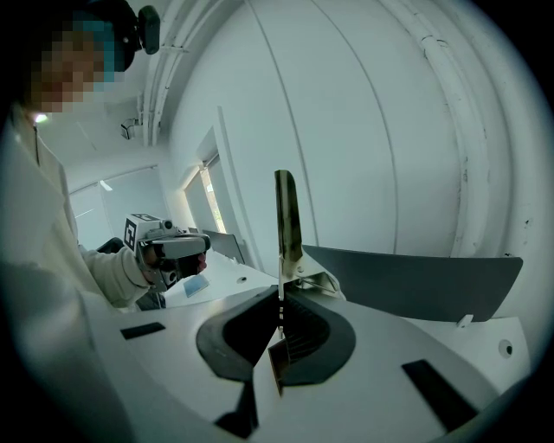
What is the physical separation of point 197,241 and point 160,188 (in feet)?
9.46

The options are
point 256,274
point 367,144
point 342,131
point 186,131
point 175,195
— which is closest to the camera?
point 367,144

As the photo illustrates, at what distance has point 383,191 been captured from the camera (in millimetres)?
334

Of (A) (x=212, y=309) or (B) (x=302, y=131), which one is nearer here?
(A) (x=212, y=309)

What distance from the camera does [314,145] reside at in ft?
1.39

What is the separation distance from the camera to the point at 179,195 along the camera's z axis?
2.24 m

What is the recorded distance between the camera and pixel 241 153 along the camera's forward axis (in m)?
0.68

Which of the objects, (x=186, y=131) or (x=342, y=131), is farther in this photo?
(x=186, y=131)

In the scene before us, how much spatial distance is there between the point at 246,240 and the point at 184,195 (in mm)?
2281

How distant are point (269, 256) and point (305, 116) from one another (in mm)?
768

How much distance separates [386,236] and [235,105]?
0.97 meters

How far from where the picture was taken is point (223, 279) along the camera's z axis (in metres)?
0.78

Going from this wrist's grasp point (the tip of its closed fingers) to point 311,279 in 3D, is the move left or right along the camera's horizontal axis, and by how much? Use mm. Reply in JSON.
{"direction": "right", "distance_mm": 36}

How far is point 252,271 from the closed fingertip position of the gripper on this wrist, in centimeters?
76.6

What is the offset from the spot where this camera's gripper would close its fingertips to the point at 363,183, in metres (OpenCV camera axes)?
(0.285, -0.175, 0.262)

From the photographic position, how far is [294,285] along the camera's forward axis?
0.346ft

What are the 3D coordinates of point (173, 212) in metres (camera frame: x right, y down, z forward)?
(-2.061, -0.183, 2.181)

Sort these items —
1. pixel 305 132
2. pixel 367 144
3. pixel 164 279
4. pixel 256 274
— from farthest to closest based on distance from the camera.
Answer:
1. pixel 256 274
2. pixel 305 132
3. pixel 367 144
4. pixel 164 279

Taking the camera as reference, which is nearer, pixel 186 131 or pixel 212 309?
pixel 212 309

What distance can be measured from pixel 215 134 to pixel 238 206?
0.52 metres

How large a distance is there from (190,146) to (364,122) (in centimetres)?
147.5

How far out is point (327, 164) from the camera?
0.42 m

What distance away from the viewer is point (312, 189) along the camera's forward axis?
0.49 meters

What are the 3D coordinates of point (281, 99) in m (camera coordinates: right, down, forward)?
(0.017, -0.504, 0.424)

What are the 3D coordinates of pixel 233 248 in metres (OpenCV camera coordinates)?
(-0.320, 0.196, 0.902)

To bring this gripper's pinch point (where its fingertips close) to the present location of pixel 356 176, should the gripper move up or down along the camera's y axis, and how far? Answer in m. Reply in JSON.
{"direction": "up", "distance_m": 0.202}

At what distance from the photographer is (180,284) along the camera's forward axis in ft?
2.62
